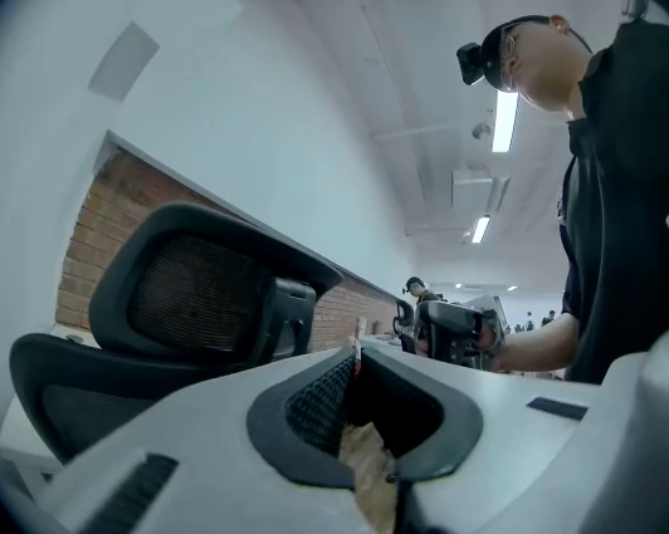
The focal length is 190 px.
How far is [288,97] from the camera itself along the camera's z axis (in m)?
0.962

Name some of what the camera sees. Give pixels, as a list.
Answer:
- headrest [194,294]

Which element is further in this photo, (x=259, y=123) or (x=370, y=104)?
(x=370, y=104)

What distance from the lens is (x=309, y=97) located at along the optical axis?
3.646ft

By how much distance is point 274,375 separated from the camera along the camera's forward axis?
80 millimetres

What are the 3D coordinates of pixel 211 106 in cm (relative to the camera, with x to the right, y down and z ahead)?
(-57.8, -70.5, 62.2)

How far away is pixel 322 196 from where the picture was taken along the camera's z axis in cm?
139.9

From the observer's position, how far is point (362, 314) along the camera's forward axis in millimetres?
2385

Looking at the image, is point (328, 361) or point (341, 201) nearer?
point (328, 361)

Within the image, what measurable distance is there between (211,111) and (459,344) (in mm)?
1159

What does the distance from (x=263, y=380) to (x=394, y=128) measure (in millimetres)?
2566

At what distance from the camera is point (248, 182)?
2.893 feet

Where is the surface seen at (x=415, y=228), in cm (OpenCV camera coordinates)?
(171.2, -82.3, 373.2)

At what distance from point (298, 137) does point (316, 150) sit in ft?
0.646

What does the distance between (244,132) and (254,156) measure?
0.134 meters

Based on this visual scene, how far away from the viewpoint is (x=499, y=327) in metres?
0.204

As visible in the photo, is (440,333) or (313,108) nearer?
(440,333)

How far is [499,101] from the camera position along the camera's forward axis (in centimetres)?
91.4
